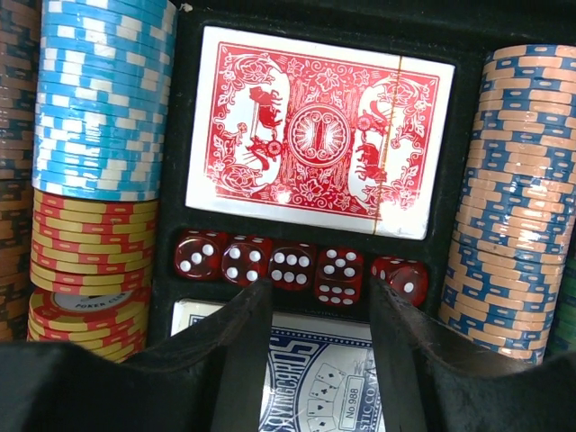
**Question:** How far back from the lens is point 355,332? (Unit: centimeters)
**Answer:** 14.9 cm

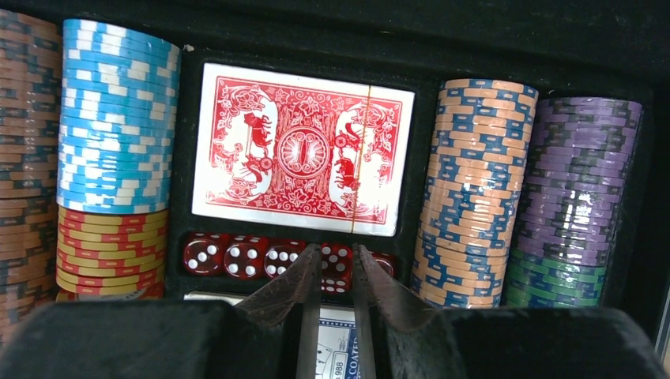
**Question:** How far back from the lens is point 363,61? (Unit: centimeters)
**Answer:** 13.5 cm

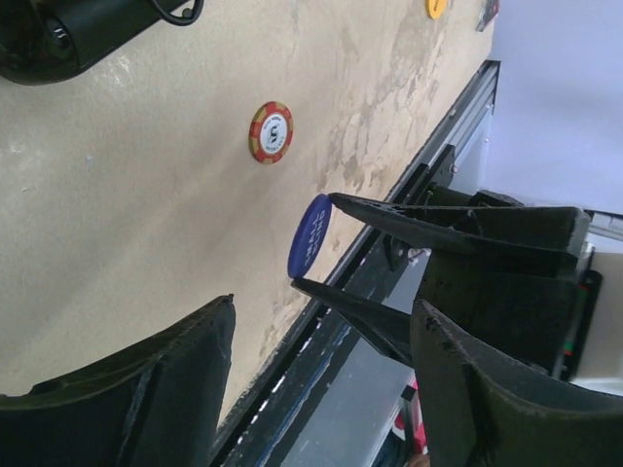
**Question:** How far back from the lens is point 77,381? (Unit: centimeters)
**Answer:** 7.9 cm

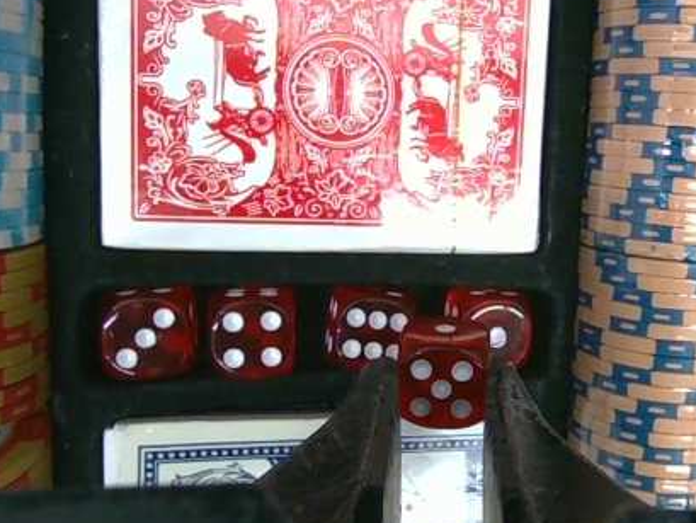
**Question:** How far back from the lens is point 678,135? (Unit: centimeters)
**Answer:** 14.1 cm

